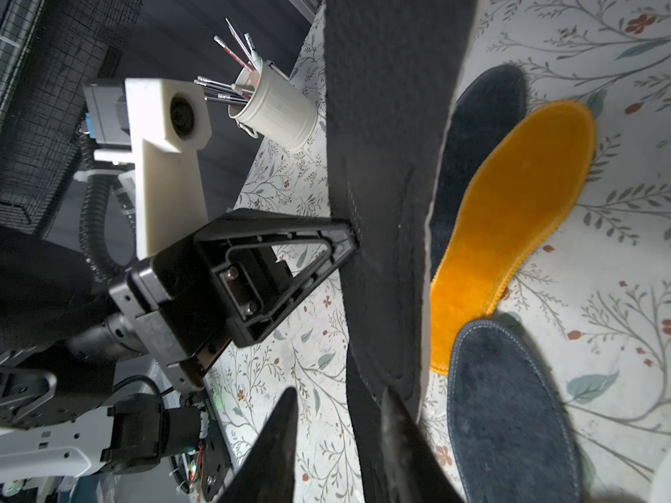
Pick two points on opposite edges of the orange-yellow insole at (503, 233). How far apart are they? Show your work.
Actual span ≈ 6.9 cm
Endpoints: (462, 202), (529, 253)
Apparent span = sqrt((529 - 462)^2 + (253 - 202)^2) = 84 px
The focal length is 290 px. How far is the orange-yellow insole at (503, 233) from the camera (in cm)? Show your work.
Distance = focal length * actual span / apparent span = 290 * 6.9 / 84 = 23.8 cm
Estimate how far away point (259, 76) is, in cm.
43.0
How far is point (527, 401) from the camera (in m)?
0.208
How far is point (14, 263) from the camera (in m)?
0.146
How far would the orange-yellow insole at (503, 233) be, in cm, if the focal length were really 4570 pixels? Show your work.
Distance = focal length * actual span / apparent span = 4570 * 6.9 / 84 = 375.4 cm
